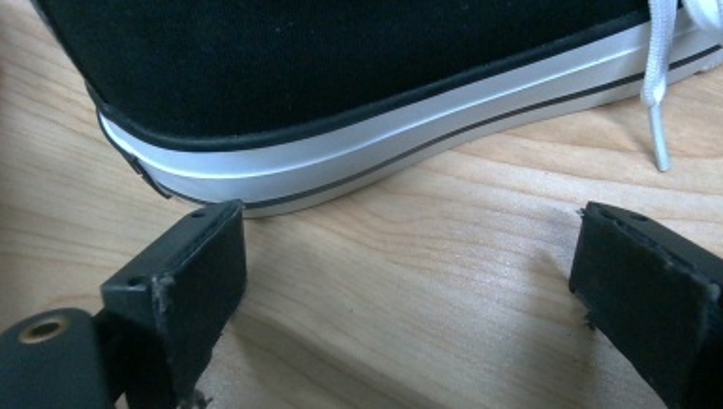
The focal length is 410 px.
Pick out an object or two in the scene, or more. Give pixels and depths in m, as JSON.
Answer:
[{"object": "black-and-white sneaker", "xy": [365, 85], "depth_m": 0.085}]

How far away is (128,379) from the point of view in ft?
0.20

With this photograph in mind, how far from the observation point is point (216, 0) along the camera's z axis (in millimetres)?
68

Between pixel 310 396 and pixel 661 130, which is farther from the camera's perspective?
pixel 661 130

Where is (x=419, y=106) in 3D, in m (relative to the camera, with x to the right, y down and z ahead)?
(0.013, -0.023, 0.094)

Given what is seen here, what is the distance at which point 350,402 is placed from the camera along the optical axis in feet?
0.30

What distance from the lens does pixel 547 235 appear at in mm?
108

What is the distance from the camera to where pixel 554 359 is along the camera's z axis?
0.09m

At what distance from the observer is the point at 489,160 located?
119 millimetres

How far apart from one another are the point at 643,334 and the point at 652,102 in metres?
0.07

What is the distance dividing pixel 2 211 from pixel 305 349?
0.309ft

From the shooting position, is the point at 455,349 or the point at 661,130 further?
the point at 661,130

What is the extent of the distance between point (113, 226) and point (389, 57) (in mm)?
86

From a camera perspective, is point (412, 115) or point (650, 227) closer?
point (650, 227)

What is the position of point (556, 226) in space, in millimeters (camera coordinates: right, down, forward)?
(53, 6, 109)

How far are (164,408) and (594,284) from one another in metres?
0.08

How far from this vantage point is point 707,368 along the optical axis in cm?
6.0

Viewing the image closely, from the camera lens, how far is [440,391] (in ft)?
0.30
